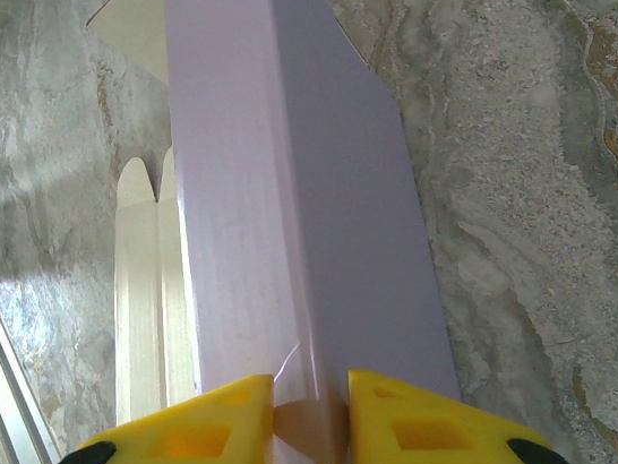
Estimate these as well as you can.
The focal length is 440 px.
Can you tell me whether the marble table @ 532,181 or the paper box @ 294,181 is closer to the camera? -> paper box
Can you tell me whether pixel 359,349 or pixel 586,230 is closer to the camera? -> pixel 359,349
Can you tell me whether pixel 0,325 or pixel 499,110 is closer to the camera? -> pixel 499,110
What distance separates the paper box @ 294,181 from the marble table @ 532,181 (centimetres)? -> 15.5
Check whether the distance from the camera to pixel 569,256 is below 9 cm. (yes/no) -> no
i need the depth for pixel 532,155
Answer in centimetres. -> 21.2
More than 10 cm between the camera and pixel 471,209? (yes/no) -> yes
